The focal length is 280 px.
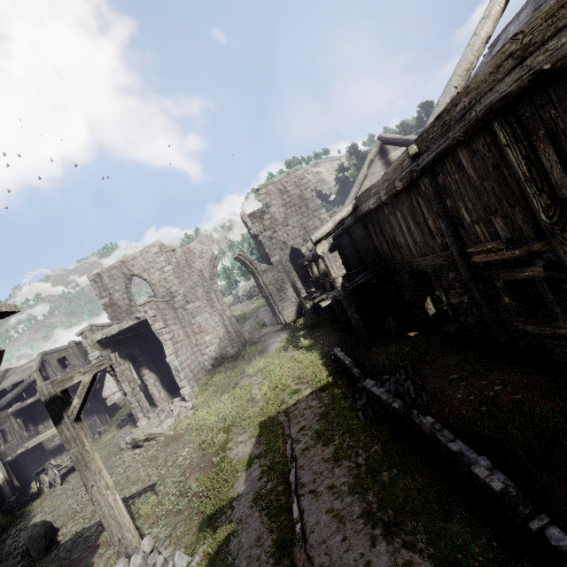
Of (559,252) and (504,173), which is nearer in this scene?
(559,252)

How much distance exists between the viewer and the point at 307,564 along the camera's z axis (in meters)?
4.67

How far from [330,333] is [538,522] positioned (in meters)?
12.1

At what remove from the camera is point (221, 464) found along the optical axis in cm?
873

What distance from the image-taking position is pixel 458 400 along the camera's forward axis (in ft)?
21.4

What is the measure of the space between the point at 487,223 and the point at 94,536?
1395cm

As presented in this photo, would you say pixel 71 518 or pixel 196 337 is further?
pixel 196 337

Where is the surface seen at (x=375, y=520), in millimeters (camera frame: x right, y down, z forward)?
(1527, 3948, 4723)

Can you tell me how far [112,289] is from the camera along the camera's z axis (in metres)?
21.8

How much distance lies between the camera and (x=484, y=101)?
480 centimetres

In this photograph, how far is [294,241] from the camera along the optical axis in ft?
77.0

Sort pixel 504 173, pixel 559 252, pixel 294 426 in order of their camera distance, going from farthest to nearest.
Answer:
pixel 294 426 > pixel 504 173 > pixel 559 252

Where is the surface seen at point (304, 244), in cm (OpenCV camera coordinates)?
(119, -220, 1616)

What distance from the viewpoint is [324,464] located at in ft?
21.4

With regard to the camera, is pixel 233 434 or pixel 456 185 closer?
pixel 456 185

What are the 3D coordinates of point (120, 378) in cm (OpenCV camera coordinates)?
(-961, 563, 1675)

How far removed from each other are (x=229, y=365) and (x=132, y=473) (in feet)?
27.9

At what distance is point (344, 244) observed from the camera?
1586cm

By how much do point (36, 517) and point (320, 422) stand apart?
14.9 m

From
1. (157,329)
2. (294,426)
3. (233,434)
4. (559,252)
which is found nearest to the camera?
(559,252)

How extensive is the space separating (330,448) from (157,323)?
44.0 feet

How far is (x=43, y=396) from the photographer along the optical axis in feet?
17.5

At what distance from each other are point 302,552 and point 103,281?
22560mm
